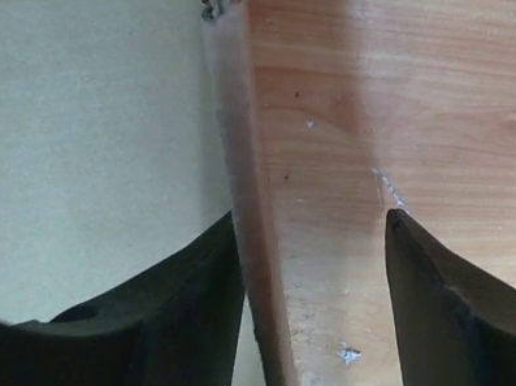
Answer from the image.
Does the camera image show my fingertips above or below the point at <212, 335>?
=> The fingertips appear above the point at <212, 335> in the camera image.
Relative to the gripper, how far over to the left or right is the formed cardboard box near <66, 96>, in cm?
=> 5.9 centimetres to the left, roughly.
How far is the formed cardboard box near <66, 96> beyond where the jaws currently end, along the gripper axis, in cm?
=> Something like 1.3 centimetres.
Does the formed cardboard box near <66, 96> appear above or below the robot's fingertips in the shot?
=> In the shot, the formed cardboard box near <66, 96> is above the robot's fingertips.
